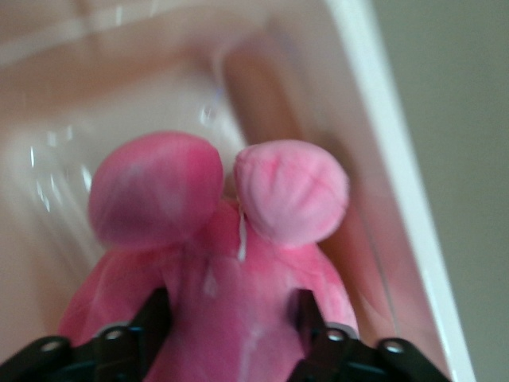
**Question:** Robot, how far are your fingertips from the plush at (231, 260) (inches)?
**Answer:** ~1.0 in.

